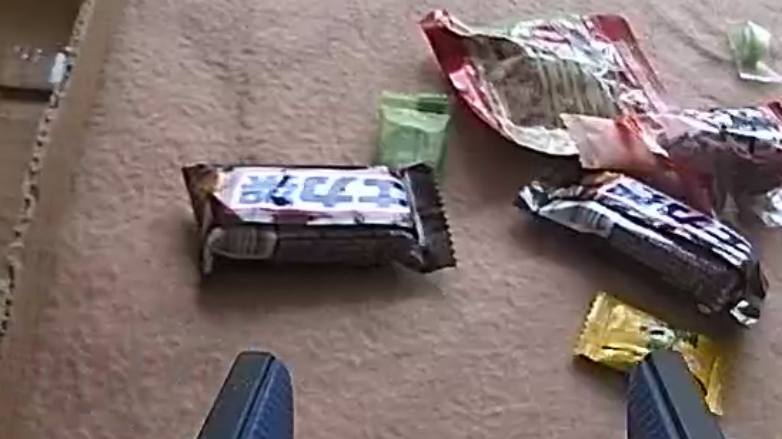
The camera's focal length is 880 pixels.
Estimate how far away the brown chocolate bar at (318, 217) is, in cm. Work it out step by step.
True size ≈ 2.9 cm
Endpoints: (317, 166), (320, 266)
Size in pixels = √((320 - 317)² + (266 - 166)²) = 100 px
Depth = focal length × true size / size in pixels = 880 × 2.9 / 100 = 25.5 cm
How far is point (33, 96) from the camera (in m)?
0.264
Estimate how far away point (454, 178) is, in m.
0.292
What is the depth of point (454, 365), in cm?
23.9
